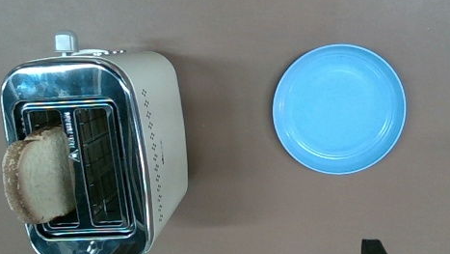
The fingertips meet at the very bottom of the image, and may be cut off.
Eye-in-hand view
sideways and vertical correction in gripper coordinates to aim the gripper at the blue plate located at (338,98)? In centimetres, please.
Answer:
Move 10.4 cm to the right and 3.9 cm up.
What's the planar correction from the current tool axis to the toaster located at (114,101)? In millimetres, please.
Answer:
Aligning the claw with the toaster located at (114,101) in the end effector's frame takes 165 mm to the left and 46 mm up.
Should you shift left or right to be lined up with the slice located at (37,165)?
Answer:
It's left for the slice located at (37,165).
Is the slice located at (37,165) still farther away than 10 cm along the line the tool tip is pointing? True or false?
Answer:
true
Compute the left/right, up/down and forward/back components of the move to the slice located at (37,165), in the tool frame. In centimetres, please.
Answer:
In the gripper's frame, the offset from the fingertips to the slice located at (37,165) is 24.5 cm to the left, 2.0 cm down and 22.8 cm forward.
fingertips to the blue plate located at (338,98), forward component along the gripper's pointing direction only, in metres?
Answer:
About 0.412 m along the axis.
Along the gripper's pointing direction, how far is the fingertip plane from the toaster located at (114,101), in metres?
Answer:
About 0.241 m.
